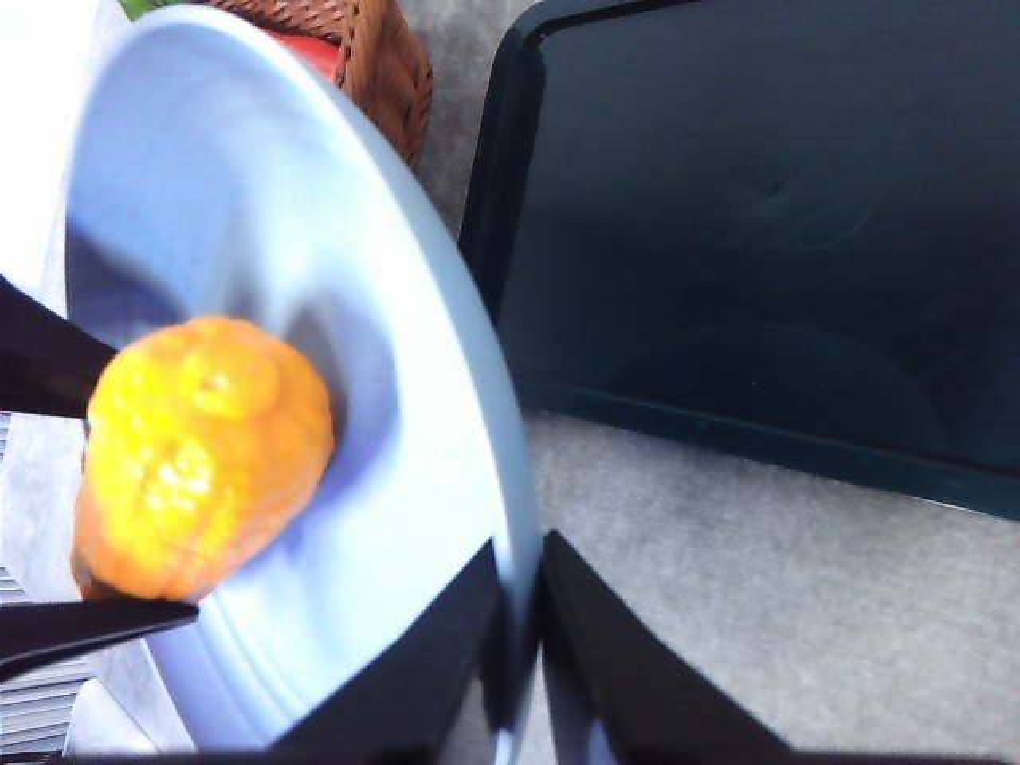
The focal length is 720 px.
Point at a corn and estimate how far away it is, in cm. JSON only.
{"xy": [198, 455], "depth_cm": 13.7}
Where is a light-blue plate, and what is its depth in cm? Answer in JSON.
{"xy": [241, 193], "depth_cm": 16.1}
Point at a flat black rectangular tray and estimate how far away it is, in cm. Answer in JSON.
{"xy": [765, 225], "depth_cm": 23.3}
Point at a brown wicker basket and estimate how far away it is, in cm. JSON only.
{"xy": [373, 47], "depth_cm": 28.2}
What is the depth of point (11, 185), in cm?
69.0
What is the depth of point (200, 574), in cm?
16.0
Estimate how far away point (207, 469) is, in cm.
13.8
